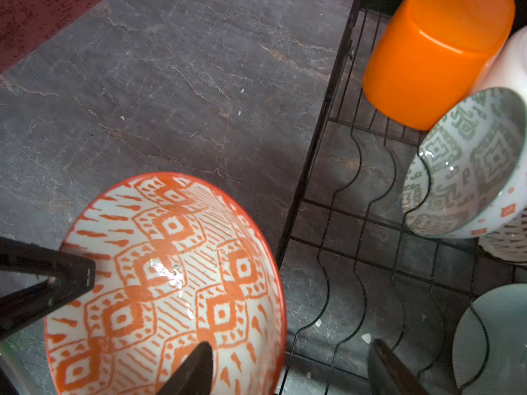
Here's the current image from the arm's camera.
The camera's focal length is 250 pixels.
**Question:** Turning the picture 90 degrees clockwise into portrait, which half would hold the dish rack located at <374, 281>, the bottom or top?
A. top
B. bottom
**Answer:** B. bottom

**Question:** Mirror this picture across its vertical midline: is the white bowl located at <484, 148> now left or right of centre?
A. left
B. right
**Answer:** A. left

